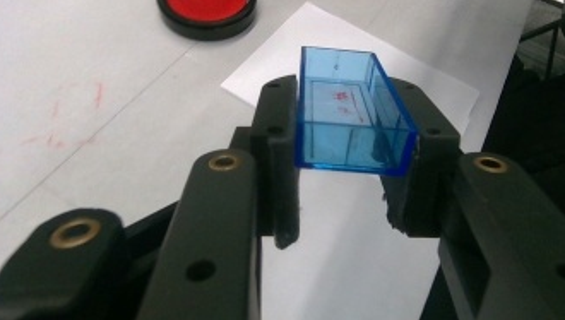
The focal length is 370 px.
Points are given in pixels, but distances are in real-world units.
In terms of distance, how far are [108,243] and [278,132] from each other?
4.1cm

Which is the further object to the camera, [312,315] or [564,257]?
[312,315]

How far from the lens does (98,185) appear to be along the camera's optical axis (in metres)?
0.205

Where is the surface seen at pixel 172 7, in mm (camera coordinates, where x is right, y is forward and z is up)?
(-75, 254, 104)

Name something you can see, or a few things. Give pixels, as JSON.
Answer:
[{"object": "clear blue stamp cap", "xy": [351, 113]}]

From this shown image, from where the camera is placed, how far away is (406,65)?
260 mm

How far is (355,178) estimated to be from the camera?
0.706 feet

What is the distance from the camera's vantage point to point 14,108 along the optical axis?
22.4 centimetres

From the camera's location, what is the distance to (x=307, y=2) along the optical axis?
11.18 inches

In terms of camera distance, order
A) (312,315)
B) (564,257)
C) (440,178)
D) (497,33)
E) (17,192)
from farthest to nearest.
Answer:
(497,33) > (17,192) > (312,315) > (440,178) > (564,257)

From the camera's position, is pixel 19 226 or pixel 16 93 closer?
pixel 19 226

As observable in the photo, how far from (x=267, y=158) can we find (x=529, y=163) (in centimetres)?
22.0

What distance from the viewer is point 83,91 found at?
0.764 feet

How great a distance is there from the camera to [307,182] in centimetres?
21.2

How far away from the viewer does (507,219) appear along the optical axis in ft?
0.197

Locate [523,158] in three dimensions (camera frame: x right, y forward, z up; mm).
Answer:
(161, 236, 1)

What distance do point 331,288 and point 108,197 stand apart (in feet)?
0.406

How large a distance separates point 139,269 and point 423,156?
62 millimetres
